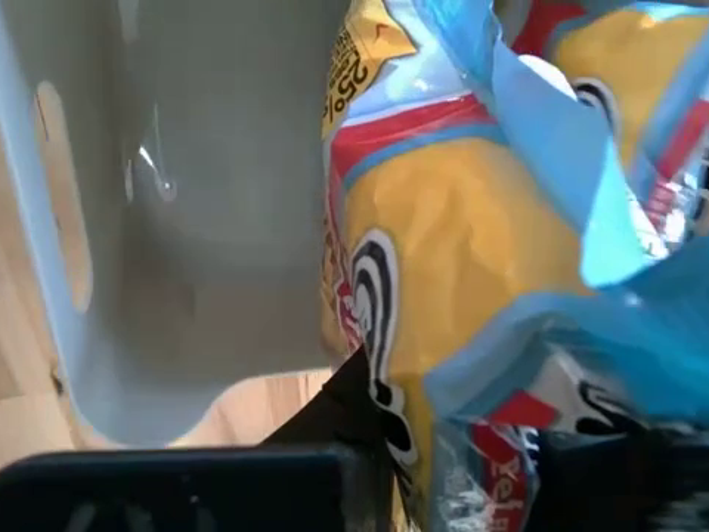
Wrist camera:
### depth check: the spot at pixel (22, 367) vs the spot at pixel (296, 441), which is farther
the spot at pixel (22, 367)

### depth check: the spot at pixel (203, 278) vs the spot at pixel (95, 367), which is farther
the spot at pixel (203, 278)

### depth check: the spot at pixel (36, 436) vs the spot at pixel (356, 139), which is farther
the spot at pixel (36, 436)

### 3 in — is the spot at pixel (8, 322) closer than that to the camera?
no

